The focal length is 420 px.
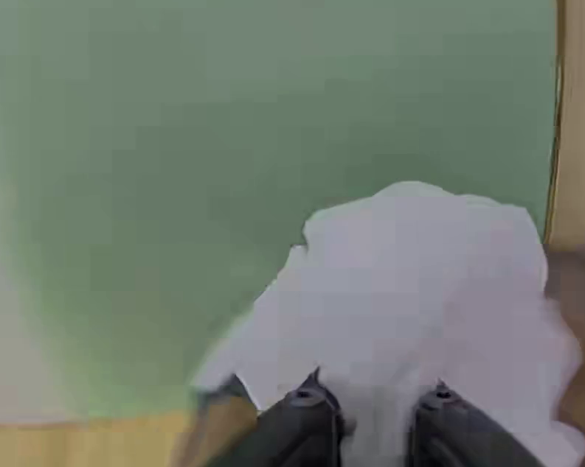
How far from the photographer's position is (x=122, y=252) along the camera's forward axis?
289mm

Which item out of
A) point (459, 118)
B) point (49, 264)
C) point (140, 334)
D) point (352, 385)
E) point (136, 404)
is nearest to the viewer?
point (352, 385)

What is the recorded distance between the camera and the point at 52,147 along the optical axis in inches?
9.14

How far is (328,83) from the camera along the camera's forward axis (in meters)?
0.22

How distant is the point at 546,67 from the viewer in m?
0.22

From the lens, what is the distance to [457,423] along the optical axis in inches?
3.05

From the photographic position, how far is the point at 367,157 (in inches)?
10.02

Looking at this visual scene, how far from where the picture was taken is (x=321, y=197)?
27.3cm

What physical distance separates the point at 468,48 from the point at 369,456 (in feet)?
0.71

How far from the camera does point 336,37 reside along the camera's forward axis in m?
0.20

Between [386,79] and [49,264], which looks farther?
[49,264]

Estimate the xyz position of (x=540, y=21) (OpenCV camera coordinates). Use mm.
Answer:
(146, -128, 199)

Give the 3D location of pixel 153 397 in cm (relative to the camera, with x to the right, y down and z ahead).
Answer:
(-15.5, 17.7, 42.5)

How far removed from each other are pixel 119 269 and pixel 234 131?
0.469 ft

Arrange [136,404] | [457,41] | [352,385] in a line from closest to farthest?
1. [352,385]
2. [457,41]
3. [136,404]

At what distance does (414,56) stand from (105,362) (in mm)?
374

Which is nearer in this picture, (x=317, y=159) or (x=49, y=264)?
(x=317, y=159)

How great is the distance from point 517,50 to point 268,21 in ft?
0.49

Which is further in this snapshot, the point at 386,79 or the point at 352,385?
the point at 386,79

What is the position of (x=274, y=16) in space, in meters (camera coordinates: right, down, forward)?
(-0.012, -0.109, 0.195)

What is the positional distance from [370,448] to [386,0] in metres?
0.20

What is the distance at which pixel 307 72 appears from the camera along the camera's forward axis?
21.6 cm

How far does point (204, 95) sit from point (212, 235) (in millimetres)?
100
